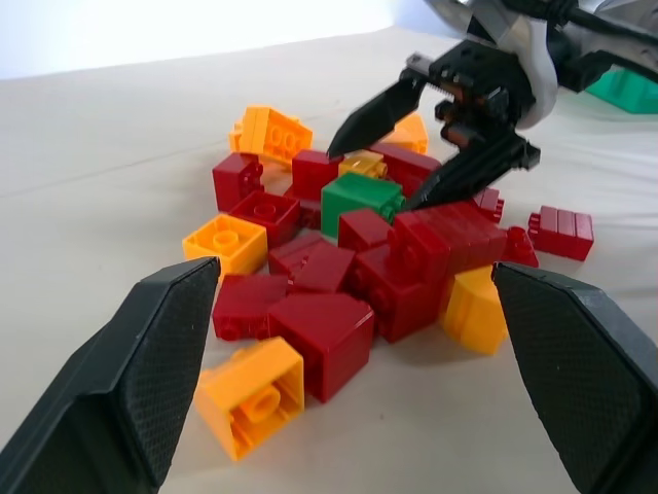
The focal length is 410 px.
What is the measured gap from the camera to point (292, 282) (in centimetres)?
17.5

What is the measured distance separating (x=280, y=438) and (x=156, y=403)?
0.087 m

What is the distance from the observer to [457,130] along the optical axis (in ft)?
0.772

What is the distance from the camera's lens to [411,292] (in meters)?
0.162

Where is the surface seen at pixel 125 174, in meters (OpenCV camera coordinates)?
(-0.155, -0.057, 0.307)

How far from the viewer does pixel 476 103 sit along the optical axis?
8.37 inches

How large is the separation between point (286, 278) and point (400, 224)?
5.7 centimetres

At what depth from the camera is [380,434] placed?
0.146m

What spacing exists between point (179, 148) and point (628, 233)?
13.62 inches

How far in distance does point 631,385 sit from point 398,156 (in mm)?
218

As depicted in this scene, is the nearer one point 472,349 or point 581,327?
point 581,327

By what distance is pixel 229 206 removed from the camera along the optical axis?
0.861ft

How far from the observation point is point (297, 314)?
151mm

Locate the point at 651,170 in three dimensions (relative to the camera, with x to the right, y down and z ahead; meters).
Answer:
(0.276, -0.067, 0.341)

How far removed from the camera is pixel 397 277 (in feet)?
0.544

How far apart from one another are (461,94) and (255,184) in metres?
0.137

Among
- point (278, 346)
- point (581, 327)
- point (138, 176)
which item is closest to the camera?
point (581, 327)

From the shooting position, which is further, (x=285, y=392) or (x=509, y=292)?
(x=285, y=392)

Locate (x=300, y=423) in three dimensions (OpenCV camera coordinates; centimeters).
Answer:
(-1.0, 6.4, 14.8)

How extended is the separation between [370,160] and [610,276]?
155mm

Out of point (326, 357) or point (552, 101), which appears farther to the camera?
point (552, 101)

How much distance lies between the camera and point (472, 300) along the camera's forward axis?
6.38 inches

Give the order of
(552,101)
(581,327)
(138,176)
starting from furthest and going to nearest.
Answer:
(138,176), (552,101), (581,327)
